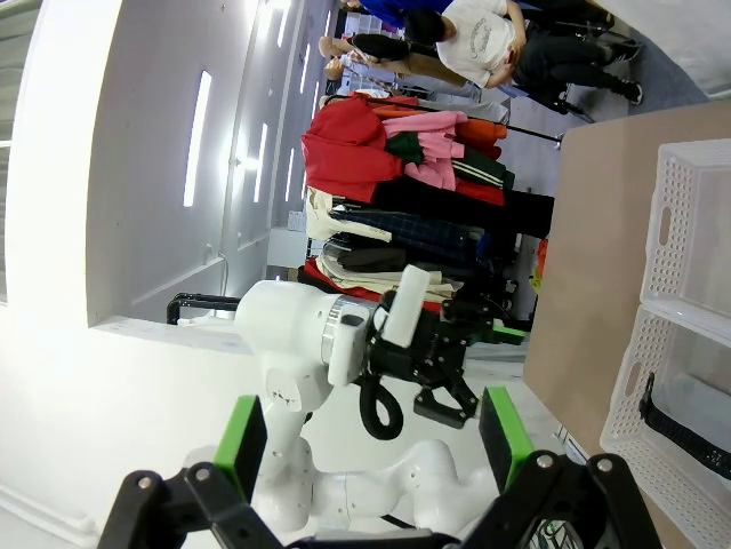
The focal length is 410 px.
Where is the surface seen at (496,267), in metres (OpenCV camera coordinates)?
(1.083, -0.123, 3.369)

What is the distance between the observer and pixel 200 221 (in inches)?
133.02

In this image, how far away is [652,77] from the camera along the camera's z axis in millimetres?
1453

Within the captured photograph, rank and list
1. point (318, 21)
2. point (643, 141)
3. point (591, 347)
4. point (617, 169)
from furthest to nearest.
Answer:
point (318, 21)
point (591, 347)
point (617, 169)
point (643, 141)

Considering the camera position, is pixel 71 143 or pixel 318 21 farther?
pixel 318 21

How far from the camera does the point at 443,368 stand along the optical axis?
0.427 meters

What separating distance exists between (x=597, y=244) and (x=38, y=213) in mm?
2316

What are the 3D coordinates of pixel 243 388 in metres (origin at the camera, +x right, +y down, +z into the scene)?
(-0.582, 0.501, 1.843)

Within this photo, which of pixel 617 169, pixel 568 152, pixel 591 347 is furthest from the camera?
pixel 568 152

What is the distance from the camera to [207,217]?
11.707 ft

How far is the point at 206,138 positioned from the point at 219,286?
161.0cm

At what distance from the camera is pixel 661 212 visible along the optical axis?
0.438 m

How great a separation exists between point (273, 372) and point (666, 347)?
1.749 ft

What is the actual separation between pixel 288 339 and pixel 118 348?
175.9cm

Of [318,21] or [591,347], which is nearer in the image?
[591,347]

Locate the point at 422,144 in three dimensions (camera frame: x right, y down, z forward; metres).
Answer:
(0.237, -0.597, 1.729)

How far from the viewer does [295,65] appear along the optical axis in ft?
17.668

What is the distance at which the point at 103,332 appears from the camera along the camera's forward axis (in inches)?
69.23

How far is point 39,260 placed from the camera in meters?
1.655

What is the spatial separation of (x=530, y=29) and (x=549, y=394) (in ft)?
6.141

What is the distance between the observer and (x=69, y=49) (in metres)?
1.460

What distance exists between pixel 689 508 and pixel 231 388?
1844 mm
